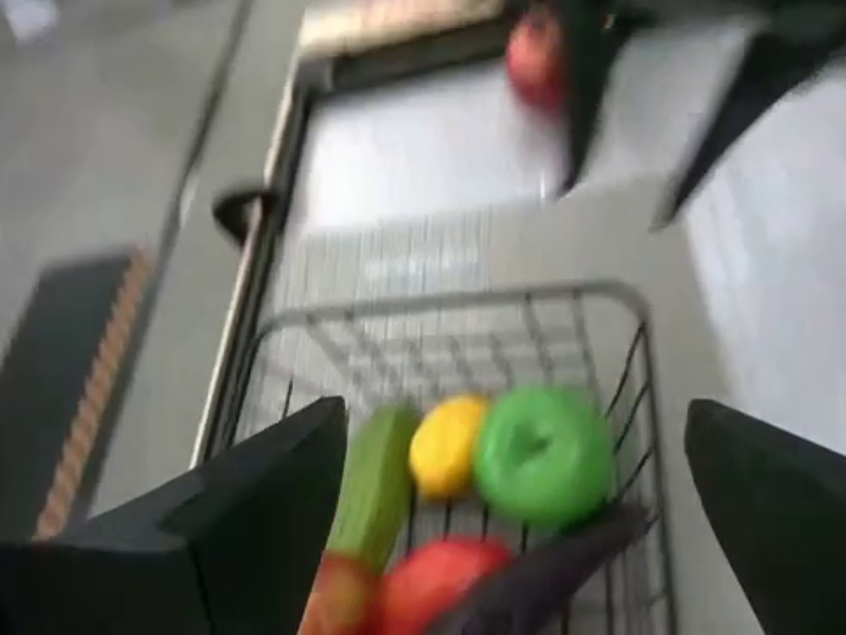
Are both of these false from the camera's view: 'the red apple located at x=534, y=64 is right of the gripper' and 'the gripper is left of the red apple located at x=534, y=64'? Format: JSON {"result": "no"}
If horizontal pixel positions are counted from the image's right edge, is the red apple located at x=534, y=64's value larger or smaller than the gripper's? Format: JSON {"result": "smaller"}
